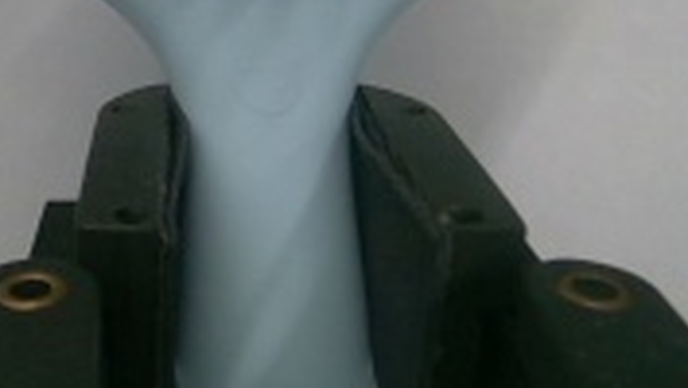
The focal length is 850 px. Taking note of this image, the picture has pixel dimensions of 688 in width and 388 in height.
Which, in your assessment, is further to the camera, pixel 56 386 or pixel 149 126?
pixel 149 126

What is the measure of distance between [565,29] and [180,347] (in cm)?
11.5

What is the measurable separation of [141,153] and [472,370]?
0.04 metres

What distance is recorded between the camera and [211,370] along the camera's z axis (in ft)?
0.30

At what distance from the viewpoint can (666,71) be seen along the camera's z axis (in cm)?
17.2

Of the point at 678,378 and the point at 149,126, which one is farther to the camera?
the point at 149,126

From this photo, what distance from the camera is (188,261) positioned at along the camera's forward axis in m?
0.09

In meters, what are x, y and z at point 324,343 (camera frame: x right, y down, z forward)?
(-0.003, 0.016, 0.092)

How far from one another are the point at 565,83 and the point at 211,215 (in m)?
0.10

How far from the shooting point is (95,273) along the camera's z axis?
0.241 ft

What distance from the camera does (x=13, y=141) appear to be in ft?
0.51

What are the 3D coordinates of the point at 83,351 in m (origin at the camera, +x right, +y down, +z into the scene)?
(-0.020, 0.012, 0.062)

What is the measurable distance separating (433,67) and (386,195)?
0.09 meters

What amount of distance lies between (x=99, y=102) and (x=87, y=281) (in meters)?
0.10

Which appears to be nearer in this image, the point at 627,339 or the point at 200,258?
the point at 627,339

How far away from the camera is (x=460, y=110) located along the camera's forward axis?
16.6cm

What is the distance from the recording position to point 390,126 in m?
0.10

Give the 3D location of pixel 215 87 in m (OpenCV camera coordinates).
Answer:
(-0.014, -0.012, 0.092)

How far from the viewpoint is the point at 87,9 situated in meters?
0.17

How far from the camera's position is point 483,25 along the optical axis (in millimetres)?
175
